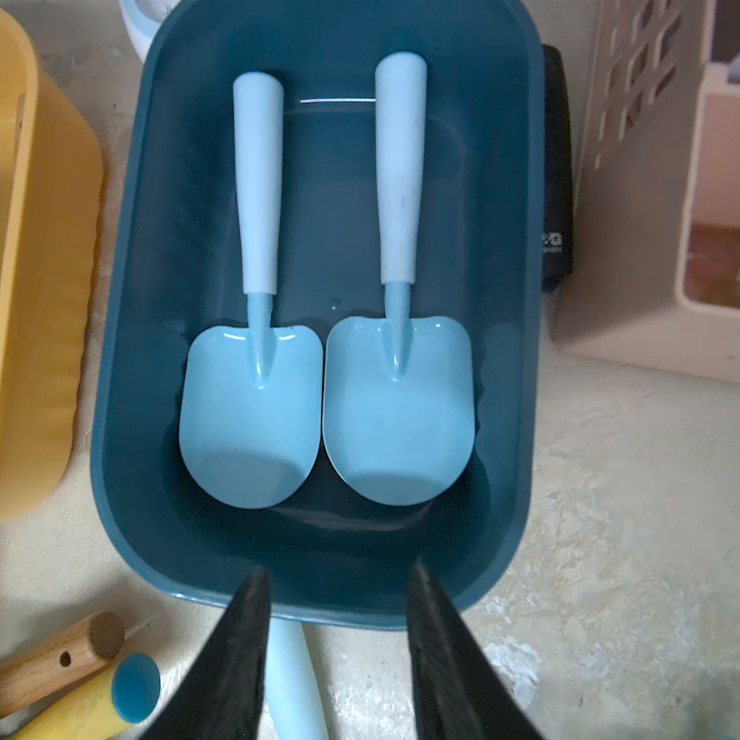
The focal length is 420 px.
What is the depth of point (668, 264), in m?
0.124
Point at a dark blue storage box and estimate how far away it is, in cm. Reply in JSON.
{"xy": [338, 548], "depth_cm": 19.6}
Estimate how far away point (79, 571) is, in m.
0.227
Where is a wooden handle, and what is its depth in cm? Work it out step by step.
Location: (79, 651)
Opposite edges: (39, 644), (61, 687)
Span in the image = sqrt((61 - 39)^2 + (687 - 644)^2) = 48 px
True span ≈ 2.2 cm
Distance from the camera = focal length * true span / span in the image = 420 * 2.2 / 48 = 19.3 cm
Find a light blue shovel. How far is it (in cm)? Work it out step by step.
Location: (400, 417)
Opposite edges: (398, 53), (398, 504)
Span in the image = 504 - 53 = 451 px
True span ≈ 19.9 cm
Distance from the camera = focal length * true span / span in the image = 420 * 19.9 / 451 = 18.5 cm
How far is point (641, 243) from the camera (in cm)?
14.1
